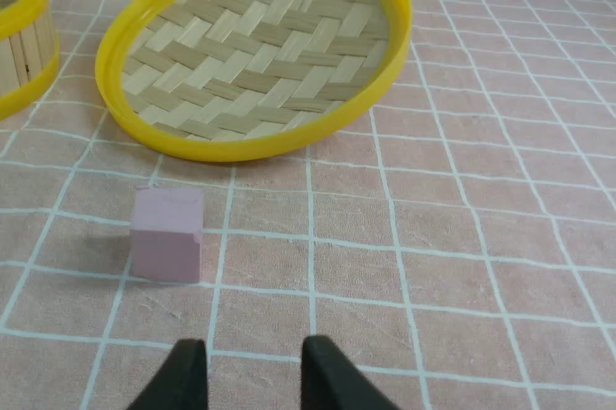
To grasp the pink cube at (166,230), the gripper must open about 0.03 m.
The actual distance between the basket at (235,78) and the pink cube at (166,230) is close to 0.20 m.
